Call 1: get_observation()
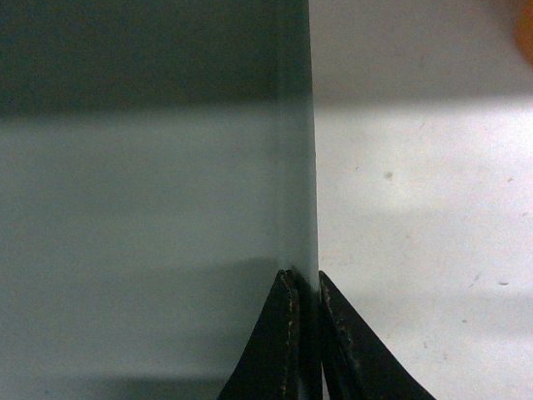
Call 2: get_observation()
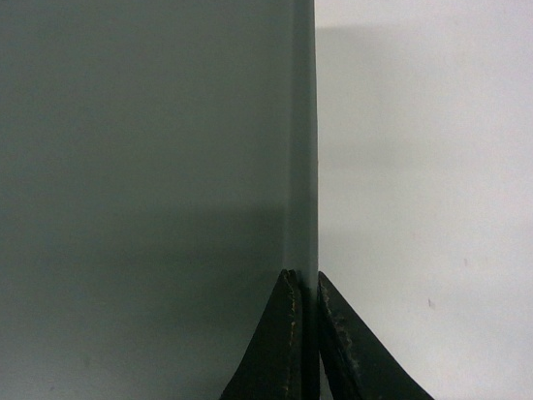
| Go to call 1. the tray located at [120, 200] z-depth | 5 in |
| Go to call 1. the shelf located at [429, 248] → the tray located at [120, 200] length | 5 in |
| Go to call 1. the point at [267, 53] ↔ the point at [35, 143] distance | 3 in |
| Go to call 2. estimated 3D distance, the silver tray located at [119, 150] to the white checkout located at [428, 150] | 6 in |
